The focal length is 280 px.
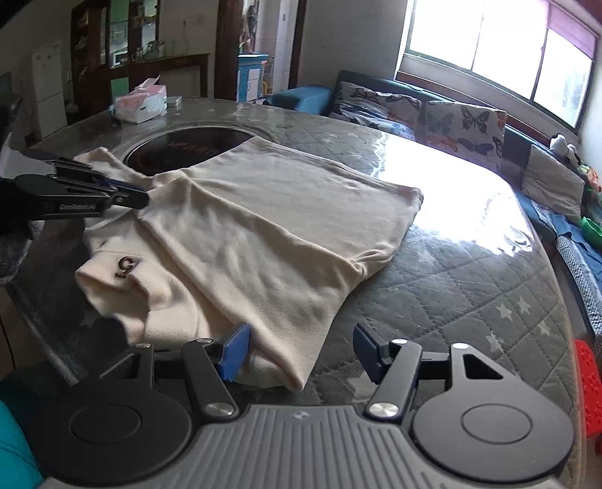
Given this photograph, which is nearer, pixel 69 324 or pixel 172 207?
pixel 69 324

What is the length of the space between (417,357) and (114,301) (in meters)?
0.20

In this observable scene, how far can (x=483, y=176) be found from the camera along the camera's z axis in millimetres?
493

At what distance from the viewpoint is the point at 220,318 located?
0.581ft

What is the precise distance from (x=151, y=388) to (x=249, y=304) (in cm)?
12.8

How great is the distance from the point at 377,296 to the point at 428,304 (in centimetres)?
4.7

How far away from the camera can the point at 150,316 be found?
0.476 feet

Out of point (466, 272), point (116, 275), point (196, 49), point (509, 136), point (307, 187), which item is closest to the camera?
point (116, 275)

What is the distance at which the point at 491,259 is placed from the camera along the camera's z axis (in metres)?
0.28

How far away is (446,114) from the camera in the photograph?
4.921 feet

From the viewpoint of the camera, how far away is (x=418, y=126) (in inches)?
64.76

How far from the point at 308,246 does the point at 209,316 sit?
0.09 meters

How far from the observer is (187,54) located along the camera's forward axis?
2.01 meters

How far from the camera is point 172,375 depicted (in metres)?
0.08

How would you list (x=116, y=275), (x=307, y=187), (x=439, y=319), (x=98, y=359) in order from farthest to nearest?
(x=307, y=187), (x=439, y=319), (x=116, y=275), (x=98, y=359)

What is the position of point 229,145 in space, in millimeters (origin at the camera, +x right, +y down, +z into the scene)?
(-120, -193, 425)

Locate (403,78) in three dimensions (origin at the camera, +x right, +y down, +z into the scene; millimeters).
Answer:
(836, -1504, 1827)

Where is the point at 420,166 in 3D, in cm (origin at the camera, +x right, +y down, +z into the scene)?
(21.3, -17.2, 45.1)

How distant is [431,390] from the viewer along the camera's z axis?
14.8 cm

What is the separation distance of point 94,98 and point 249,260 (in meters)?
4.34

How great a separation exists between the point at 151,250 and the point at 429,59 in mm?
2844

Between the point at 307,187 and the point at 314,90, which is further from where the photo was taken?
the point at 314,90
